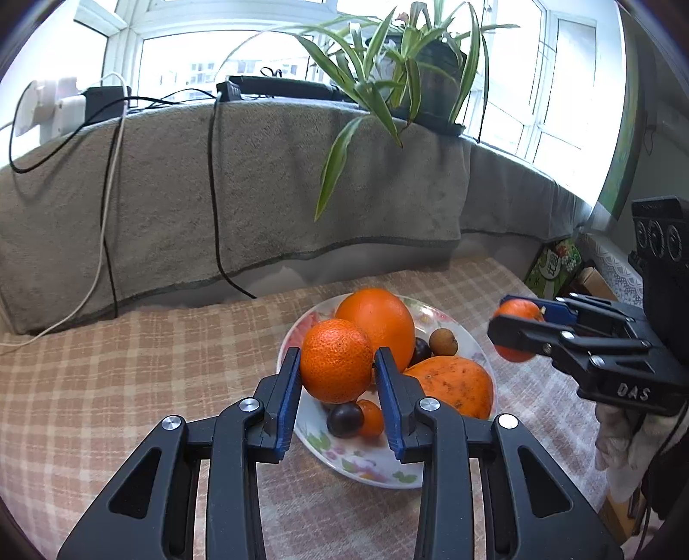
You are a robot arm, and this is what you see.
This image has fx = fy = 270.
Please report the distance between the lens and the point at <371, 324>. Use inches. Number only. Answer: 7.2
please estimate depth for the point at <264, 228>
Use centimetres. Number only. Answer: 25.5
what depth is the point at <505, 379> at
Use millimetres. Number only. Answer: 229
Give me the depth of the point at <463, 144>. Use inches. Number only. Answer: 11.1
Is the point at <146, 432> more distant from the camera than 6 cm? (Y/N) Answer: Y
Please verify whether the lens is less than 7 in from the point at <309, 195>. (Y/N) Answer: N
